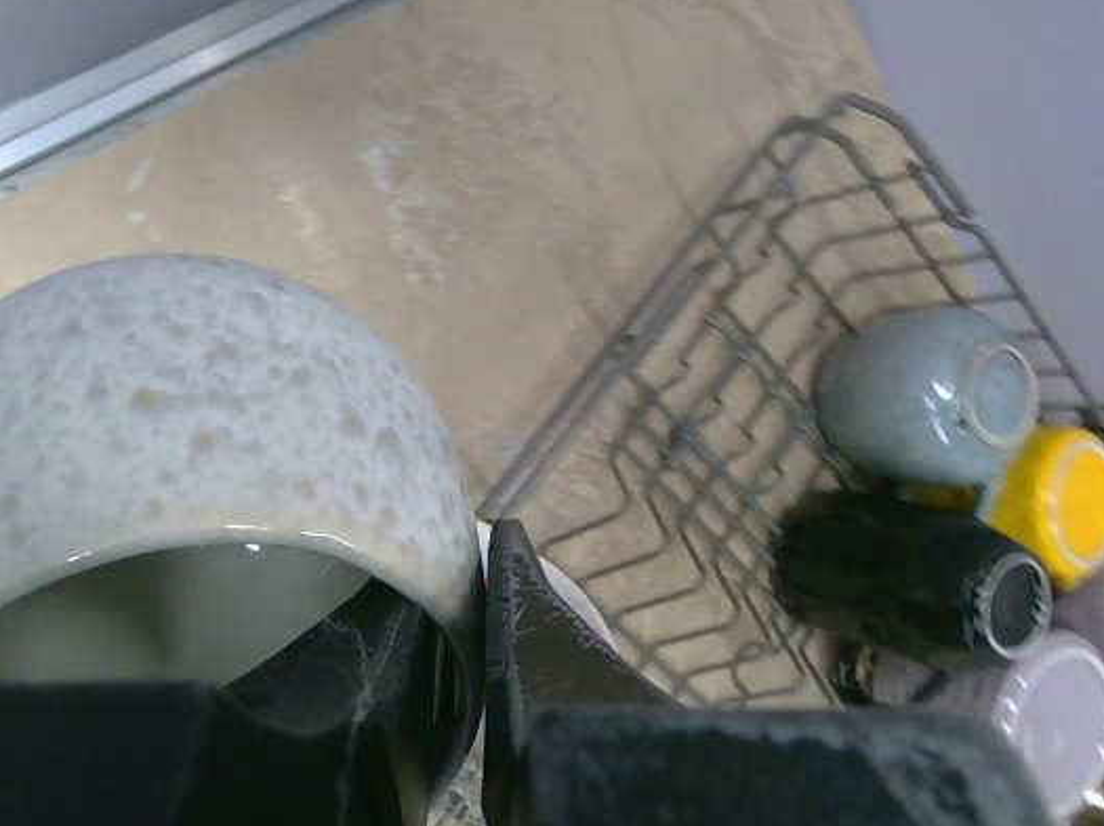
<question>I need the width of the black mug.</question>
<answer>7.2 cm</answer>
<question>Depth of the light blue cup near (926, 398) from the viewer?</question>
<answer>39.9 cm</answer>
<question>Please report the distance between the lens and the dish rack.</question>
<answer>42.9 cm</answer>
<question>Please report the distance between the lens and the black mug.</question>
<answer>37.8 cm</answer>
